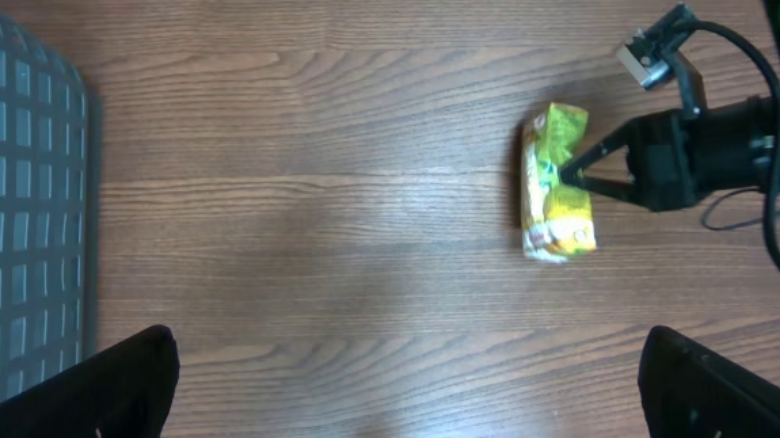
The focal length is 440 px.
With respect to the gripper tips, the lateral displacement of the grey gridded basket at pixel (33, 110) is 27.6 cm left.
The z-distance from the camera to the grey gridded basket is 32.9 cm.
